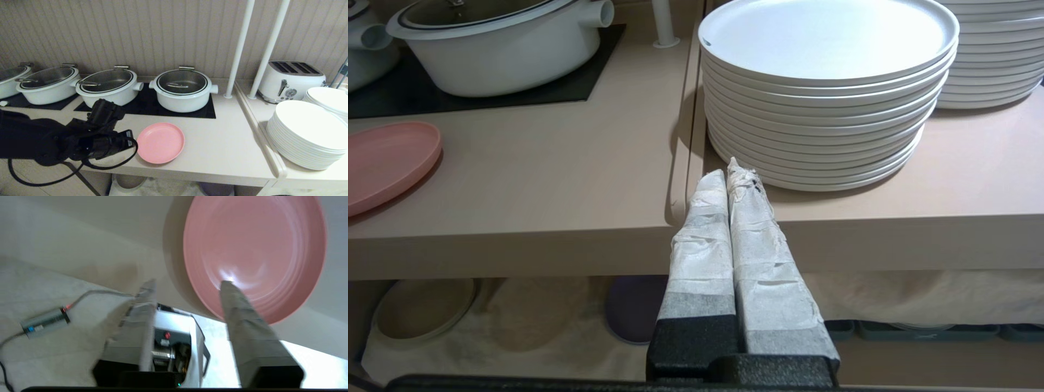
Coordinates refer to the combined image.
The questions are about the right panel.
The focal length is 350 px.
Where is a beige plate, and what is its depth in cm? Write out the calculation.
Location: (423, 307)
Opposite edges: (376, 310), (468, 307)
Size in pixels = √((468 − 376)² + (310 − 307)²) = 92 px
Real size ≈ 21.5 cm
Distance from the camera = focal length × real size ÷ size in pixels = 350 × 21.5 ÷ 92 = 81.8 cm
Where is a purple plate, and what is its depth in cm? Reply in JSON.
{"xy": [633, 304], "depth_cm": 73.1}
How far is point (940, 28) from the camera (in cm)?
31.5
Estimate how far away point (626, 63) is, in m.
0.631
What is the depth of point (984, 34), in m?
0.363
